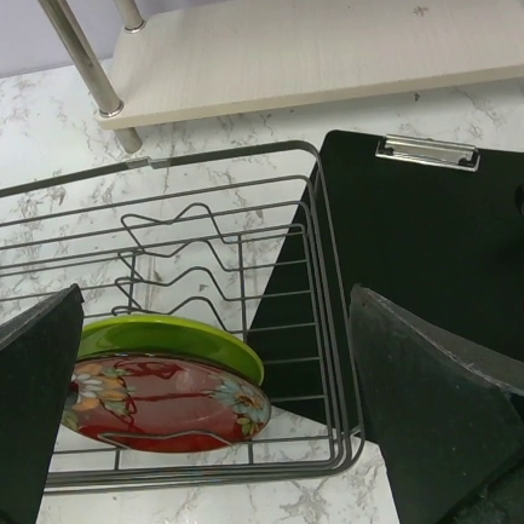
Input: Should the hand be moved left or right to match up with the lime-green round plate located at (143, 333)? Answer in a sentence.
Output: To center on the lime-green round plate located at (143, 333), the arm must translate left.
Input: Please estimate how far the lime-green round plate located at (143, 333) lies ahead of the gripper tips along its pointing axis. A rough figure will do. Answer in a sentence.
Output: Projected onto the approach axis, the distance from the fingertips to the lime-green round plate located at (143, 333) comes to 0.06 meters.
